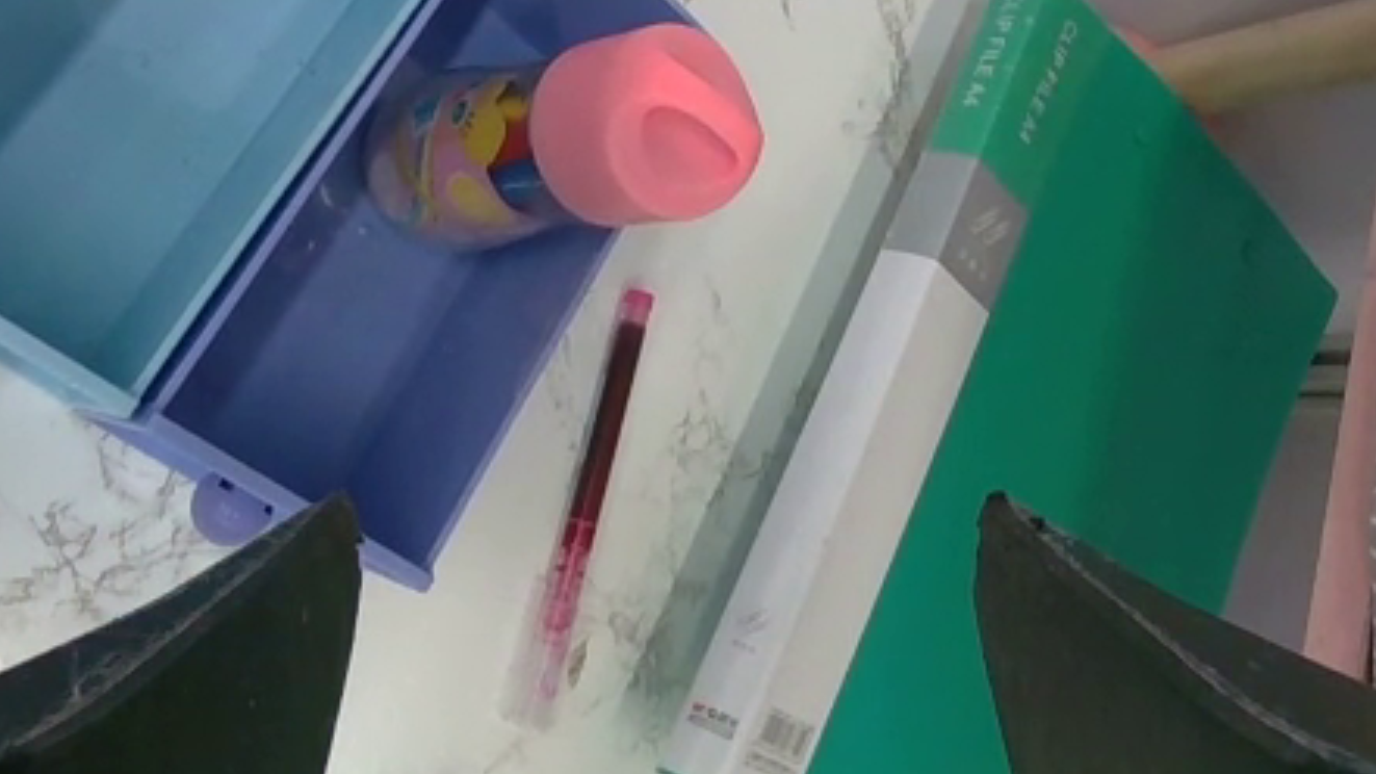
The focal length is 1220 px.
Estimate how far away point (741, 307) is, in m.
0.43
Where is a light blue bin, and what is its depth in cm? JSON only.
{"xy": [76, 138], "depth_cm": 30.6}
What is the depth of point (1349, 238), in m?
0.55
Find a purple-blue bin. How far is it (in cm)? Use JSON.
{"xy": [360, 366], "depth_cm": 34.6}
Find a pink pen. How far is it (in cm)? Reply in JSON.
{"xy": [541, 669], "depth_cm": 38.1}
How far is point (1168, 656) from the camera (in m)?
0.09
